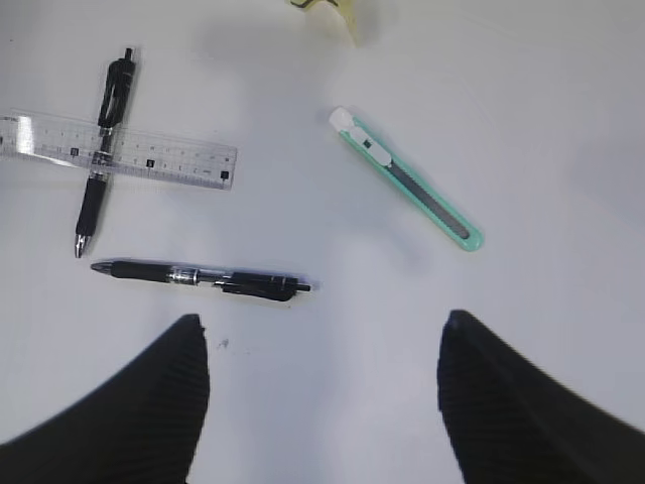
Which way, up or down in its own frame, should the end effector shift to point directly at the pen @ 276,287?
down
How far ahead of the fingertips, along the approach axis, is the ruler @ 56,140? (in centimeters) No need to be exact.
25
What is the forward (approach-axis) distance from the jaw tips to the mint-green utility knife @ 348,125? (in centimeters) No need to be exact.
22
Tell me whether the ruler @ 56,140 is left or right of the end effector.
left
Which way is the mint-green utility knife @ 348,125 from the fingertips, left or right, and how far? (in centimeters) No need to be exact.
right 2
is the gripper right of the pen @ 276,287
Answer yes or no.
yes
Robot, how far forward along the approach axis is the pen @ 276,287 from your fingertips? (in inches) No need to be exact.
7
